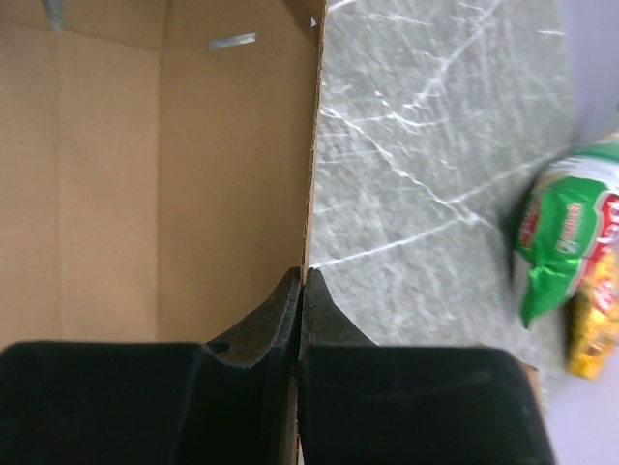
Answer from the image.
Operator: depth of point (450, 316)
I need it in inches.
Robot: 15.2
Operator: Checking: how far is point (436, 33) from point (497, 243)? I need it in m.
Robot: 0.232
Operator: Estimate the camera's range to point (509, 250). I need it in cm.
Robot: 44.4
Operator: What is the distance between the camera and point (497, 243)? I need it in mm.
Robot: 428
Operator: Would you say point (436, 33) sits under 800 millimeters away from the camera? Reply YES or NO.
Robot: YES
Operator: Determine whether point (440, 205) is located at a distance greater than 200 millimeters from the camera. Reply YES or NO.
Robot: YES
